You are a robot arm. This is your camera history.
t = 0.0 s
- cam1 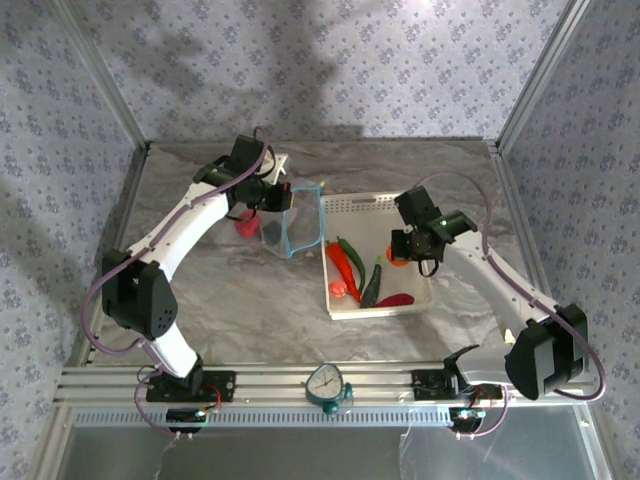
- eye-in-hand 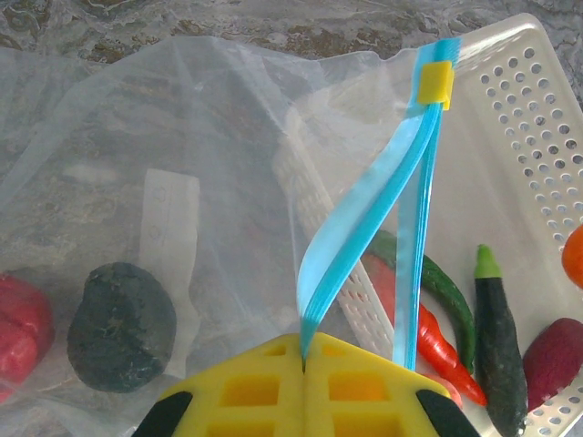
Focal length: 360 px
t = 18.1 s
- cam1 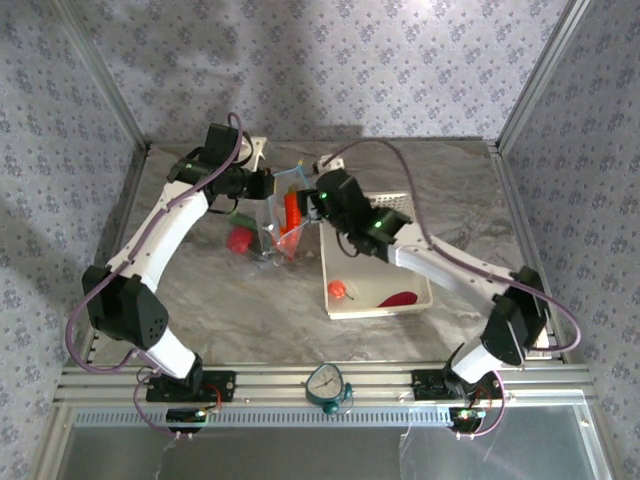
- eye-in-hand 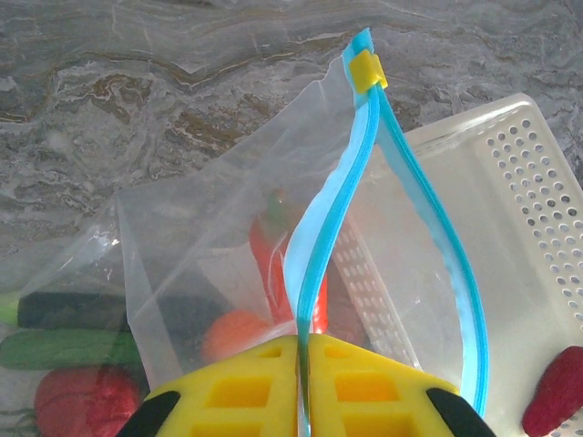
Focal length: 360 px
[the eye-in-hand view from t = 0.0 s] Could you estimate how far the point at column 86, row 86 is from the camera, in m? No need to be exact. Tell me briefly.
Close to 0.25m.

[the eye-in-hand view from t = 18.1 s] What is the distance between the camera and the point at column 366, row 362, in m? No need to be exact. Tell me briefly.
It's roughly 0.07m from the lens.

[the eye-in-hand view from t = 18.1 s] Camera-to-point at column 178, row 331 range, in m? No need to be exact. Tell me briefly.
Approximately 0.27m.

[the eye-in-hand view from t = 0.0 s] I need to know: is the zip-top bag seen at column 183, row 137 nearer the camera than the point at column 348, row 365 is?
nope

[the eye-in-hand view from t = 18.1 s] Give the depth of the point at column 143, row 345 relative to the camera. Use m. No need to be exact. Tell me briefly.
It's about 0.26m away.

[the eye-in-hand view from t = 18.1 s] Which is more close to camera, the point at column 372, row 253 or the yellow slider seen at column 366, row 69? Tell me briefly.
The yellow slider seen at column 366, row 69.

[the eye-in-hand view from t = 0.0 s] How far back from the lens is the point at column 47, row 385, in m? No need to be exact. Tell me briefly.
0.23m, roughly.

